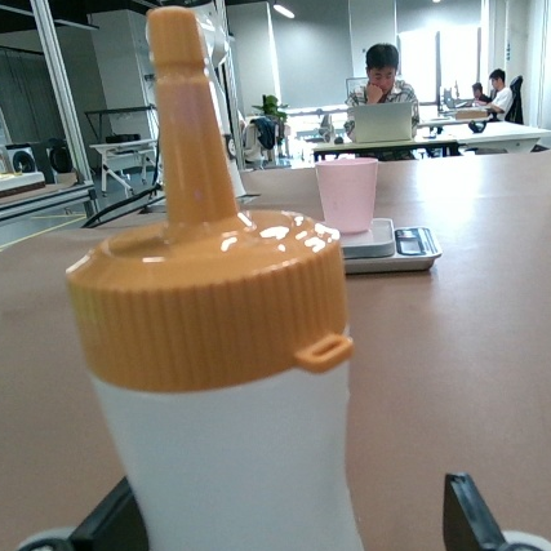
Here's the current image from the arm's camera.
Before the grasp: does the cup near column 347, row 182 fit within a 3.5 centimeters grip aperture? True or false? false
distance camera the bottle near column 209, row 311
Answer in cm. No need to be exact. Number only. 8
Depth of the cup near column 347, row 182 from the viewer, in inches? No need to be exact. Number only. 23
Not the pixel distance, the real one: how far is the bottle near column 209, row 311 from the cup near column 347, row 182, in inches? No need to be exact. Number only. 20
